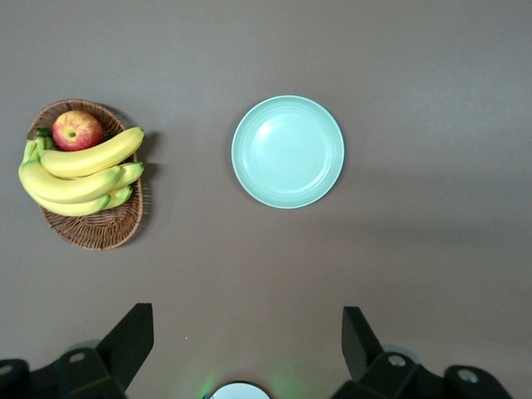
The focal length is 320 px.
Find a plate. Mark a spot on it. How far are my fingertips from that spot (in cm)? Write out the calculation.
Where the fingertips would meet: pixel (248, 324), depth ≈ 16.4 cm
Plate: pixel (287, 150), depth ≈ 59.0 cm
Ahead = object depth - fingertip depth = 59.0 - 16.4 = 42.6 cm
Right of the fingertips ≈ 4.4 cm
Down from the fingertips ≈ -15.9 cm
Total distance = sqrt(ahead^2 + right^2 + down^2) = sqrt(42.6^2 + 4.4^2 + (-15.9)^2) = 45.7 cm
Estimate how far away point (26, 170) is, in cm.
53.3
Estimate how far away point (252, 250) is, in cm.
64.0
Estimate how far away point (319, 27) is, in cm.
54.4
